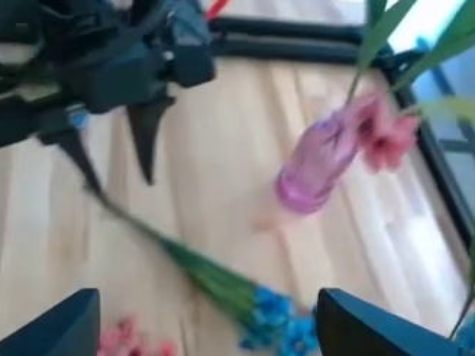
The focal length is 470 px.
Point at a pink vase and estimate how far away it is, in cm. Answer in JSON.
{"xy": [312, 172], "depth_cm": 51.0}
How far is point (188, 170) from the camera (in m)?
0.566
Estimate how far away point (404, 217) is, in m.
0.580
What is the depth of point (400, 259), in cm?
54.6
